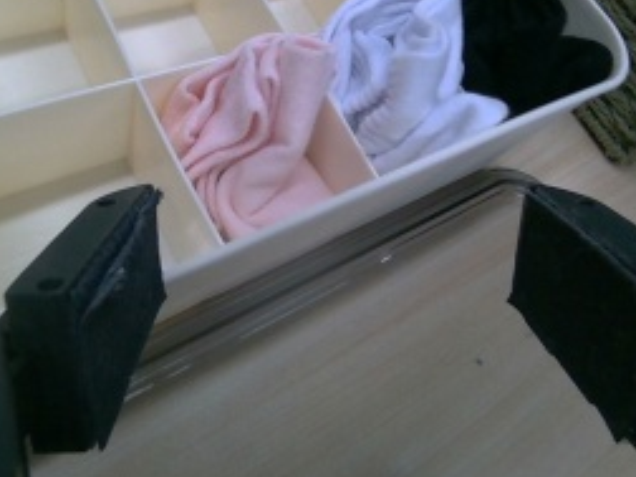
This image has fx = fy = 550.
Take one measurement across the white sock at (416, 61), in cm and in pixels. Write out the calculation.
True span ≈ 4.9 cm
Edge pixels: (335, 94), (462, 44)
Span in the image = √((462 − 335)² + (94 − 44)²) = 136 px
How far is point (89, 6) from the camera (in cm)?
17.9
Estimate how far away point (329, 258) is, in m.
0.212
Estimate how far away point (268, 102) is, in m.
0.165
